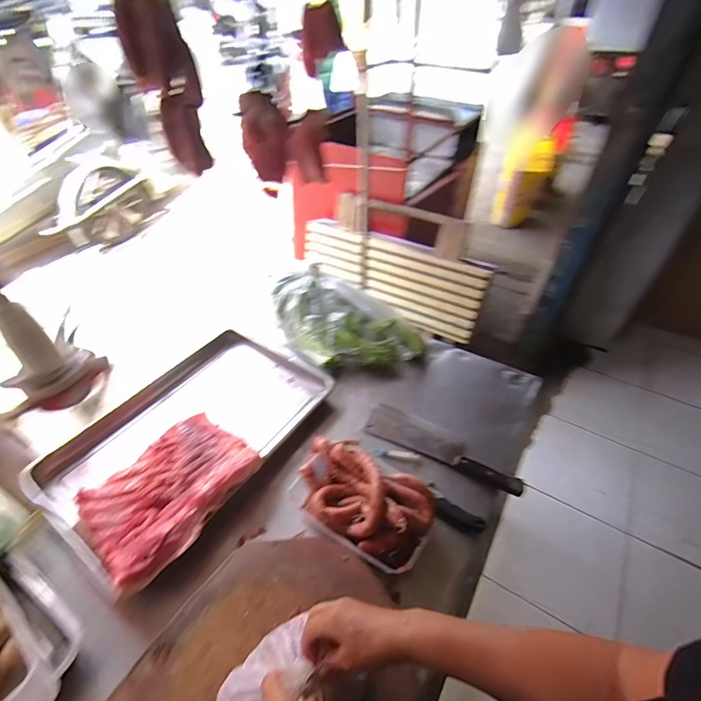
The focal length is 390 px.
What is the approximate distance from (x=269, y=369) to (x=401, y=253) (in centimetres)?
84.0

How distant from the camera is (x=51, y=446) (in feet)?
3.138

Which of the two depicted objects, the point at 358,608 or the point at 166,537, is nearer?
the point at 358,608

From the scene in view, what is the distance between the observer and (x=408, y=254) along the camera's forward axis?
5.228ft

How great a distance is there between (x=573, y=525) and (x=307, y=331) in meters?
1.128

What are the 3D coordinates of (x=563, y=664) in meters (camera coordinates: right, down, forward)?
(0.196, 0.289, 0.362)

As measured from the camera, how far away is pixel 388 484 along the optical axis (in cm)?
70.2

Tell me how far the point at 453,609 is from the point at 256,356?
715 millimetres

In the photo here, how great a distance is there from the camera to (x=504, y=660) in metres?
0.376

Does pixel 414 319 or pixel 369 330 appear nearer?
pixel 369 330

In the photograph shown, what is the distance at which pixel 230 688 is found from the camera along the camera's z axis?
47.9cm

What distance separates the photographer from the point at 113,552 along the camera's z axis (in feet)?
2.219

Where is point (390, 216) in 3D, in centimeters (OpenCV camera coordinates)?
(16.0, -54.2, 158.8)

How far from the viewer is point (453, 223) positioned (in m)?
1.505

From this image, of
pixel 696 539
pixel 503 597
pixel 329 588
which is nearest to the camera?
pixel 329 588

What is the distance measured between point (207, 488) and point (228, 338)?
0.466 m

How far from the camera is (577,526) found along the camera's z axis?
4.393 feet

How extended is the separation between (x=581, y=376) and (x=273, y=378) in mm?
1601

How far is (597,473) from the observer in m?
1.517

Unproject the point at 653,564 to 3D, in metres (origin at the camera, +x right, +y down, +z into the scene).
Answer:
(0.968, 0.685, 1.258)

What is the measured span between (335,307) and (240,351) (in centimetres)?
29.3

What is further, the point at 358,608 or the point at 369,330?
the point at 369,330

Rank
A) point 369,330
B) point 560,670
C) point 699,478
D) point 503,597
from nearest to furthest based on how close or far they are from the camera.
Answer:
point 560,670 < point 369,330 < point 503,597 < point 699,478
